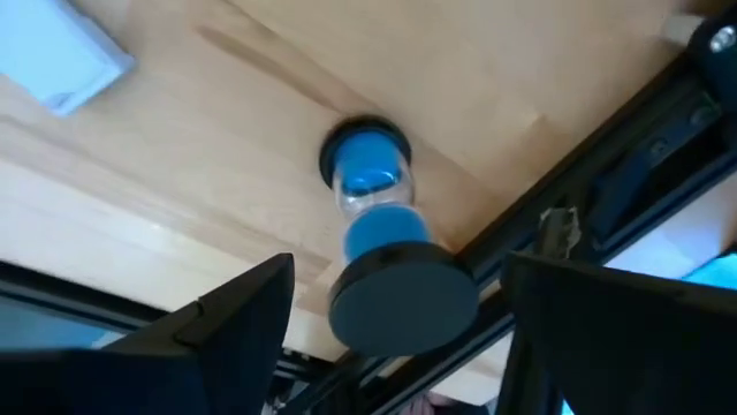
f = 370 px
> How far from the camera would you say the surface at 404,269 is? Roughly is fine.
Approximately 11 cm.
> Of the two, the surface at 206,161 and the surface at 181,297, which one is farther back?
The surface at 181,297 is farther.
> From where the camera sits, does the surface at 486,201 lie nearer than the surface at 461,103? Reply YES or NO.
NO.
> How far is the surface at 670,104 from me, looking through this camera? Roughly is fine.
Depth: 17 cm.
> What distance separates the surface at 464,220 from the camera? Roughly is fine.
It's 23 cm away.
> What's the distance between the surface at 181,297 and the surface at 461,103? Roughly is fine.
Roughly 20 cm.
